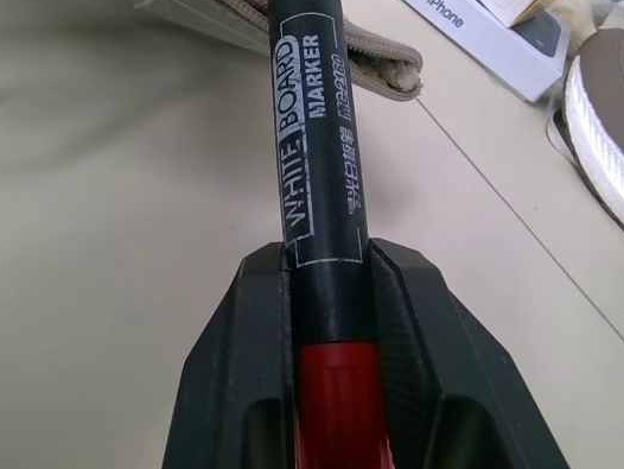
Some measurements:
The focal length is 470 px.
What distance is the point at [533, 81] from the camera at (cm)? Maybe 33.0 centimetres.
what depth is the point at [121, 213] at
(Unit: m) Its depth is about 0.152 metres.
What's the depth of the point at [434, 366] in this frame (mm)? Roughly 62 millimetres from the viewpoint.
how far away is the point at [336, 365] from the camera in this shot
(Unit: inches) Close to 3.1 inches.
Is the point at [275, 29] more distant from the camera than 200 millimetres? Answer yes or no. no
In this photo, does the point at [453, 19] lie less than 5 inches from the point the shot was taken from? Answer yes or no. no
